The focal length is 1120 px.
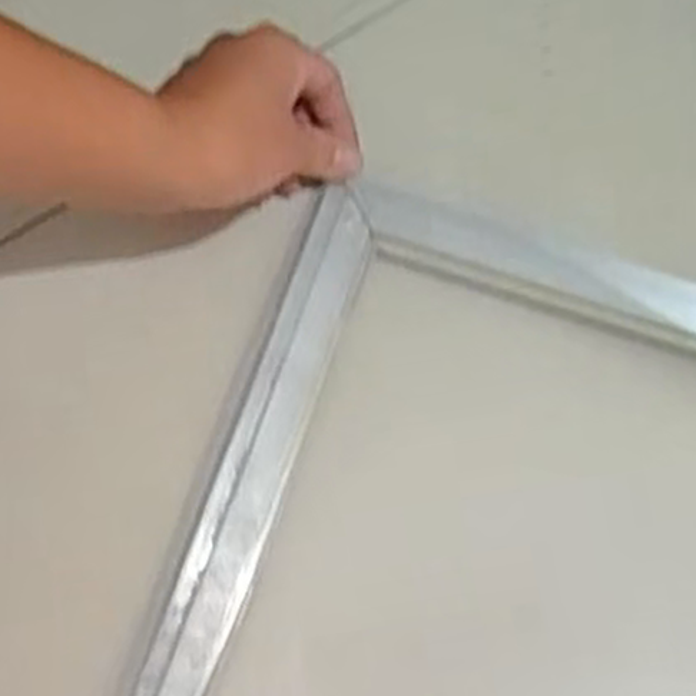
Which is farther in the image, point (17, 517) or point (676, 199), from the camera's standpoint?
point (676, 199)

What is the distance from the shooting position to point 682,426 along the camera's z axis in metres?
0.497

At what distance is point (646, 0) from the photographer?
0.577 metres

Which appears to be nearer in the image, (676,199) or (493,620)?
(493,620)

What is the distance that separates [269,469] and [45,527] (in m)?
0.099

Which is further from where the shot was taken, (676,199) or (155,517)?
(676,199)

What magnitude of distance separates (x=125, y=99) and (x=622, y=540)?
27.6 cm

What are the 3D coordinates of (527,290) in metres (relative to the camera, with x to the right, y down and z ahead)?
(0.081, -0.026, 0.514)

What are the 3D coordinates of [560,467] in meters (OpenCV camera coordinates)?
(0.094, 0.053, 0.493)

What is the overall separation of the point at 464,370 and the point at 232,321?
4.18 inches

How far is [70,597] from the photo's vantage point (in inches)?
18.30

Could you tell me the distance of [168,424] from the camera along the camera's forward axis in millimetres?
486

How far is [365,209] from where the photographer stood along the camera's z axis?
1.705 feet

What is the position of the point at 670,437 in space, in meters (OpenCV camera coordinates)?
(0.142, 0.040, 0.496)

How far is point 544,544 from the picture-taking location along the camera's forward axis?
19.15 inches

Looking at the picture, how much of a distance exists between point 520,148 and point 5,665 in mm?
329

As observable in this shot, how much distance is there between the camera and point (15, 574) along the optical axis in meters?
0.468

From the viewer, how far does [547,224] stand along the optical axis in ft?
1.719

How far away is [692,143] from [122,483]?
30.9 centimetres

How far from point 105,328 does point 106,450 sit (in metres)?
0.058

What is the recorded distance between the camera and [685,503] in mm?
491
